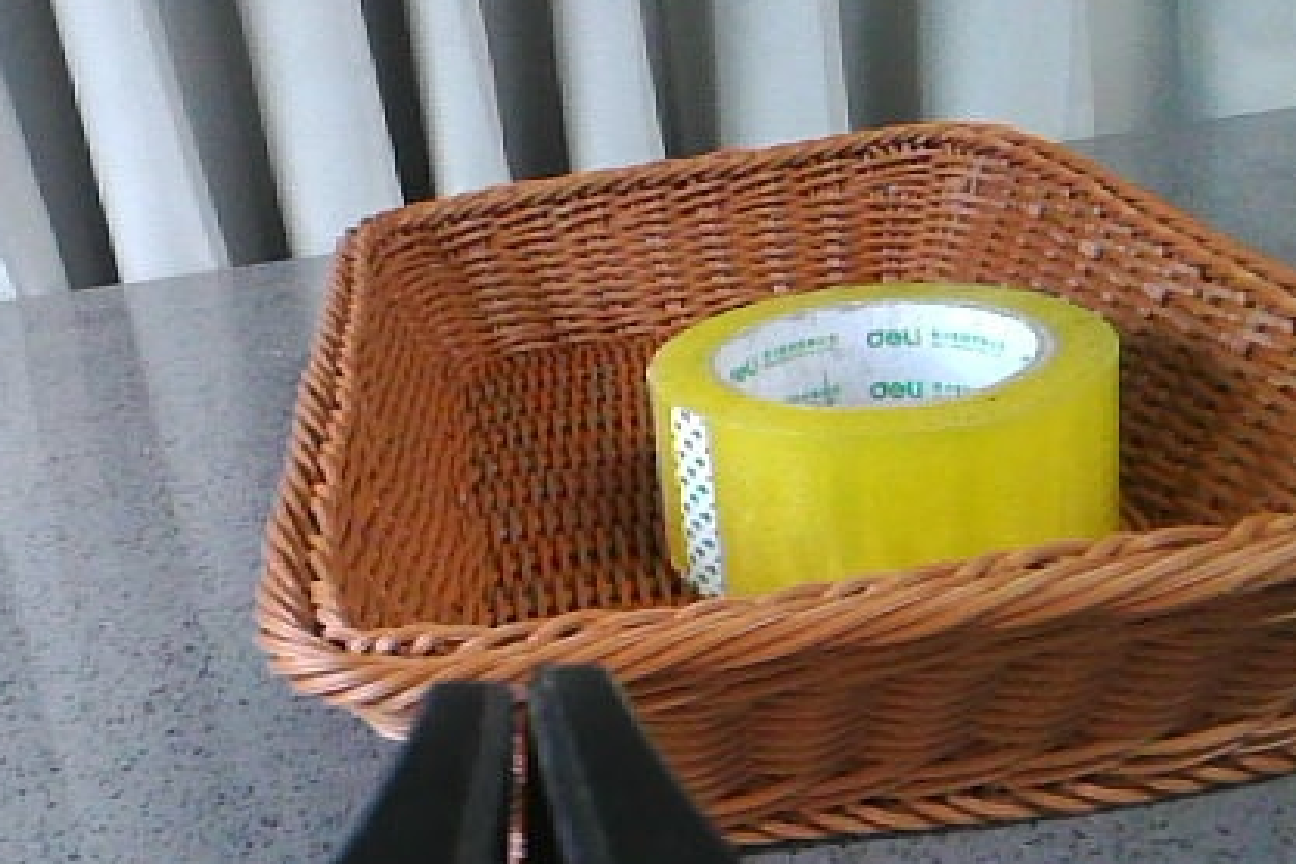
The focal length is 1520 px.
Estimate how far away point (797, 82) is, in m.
0.761
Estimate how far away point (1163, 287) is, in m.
0.409
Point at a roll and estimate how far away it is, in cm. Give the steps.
Location: (887, 436)
Opposite edges: (657, 462), (1117, 390)
Size in the image = √((1117 - 657)² + (462 - 390)²) = 466 px
Physical size ≈ 10.5 cm
Distance from the camera = focal length × physical size / size in the image = 1520 × 10.5 / 466 = 34.2 cm
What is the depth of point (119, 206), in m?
0.757
